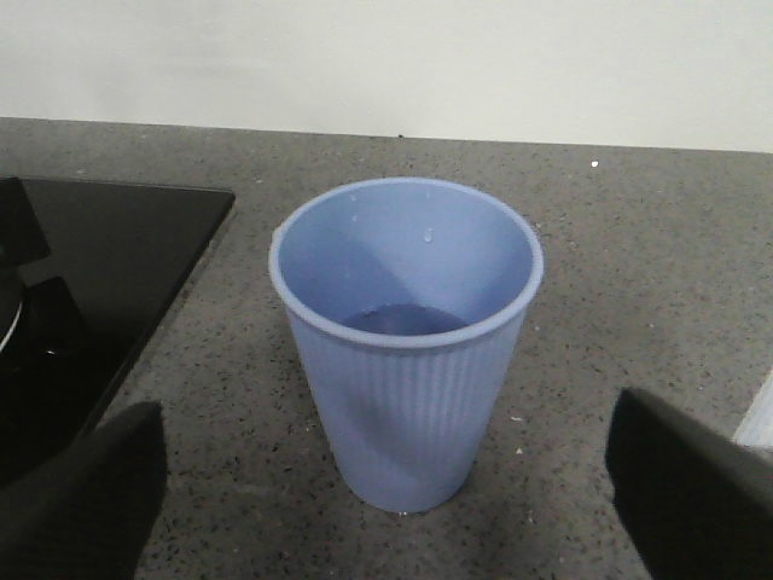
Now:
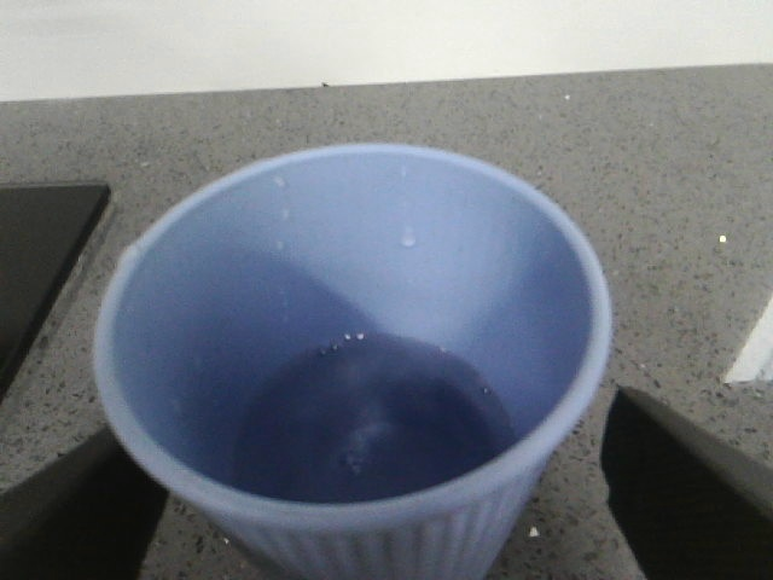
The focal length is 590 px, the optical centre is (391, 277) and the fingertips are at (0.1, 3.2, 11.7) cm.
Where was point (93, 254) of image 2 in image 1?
[220, 240]
